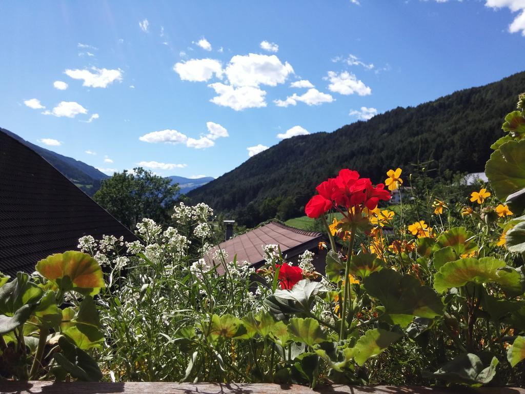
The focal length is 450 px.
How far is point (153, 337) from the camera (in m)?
0.553
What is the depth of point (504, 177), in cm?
53.5
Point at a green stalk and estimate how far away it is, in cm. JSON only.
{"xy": [346, 283], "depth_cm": 52.1}
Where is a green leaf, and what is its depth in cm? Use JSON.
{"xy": [402, 296], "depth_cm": 51.1}
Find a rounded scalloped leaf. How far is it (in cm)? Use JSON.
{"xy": [72, 271], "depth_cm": 52.8}
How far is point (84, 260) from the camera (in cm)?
52.9
